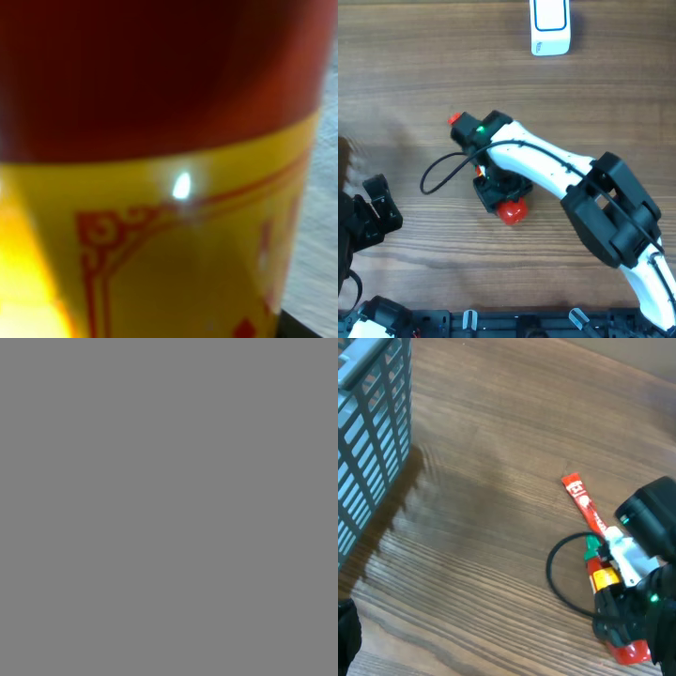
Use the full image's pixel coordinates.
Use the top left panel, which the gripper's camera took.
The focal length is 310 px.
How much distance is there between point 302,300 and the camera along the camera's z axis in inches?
4.48

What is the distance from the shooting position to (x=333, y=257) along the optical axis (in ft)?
0.328

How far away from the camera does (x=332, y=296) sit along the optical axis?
0.113 meters

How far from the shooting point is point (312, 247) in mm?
97

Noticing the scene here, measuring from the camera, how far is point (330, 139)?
0.244 feet

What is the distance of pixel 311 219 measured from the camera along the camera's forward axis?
89mm

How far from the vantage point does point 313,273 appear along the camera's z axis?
0.105 metres

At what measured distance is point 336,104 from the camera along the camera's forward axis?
0.227 ft

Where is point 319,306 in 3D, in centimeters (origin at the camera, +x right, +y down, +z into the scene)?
(5.2, 4.9, 11.7)

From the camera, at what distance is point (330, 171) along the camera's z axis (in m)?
0.080
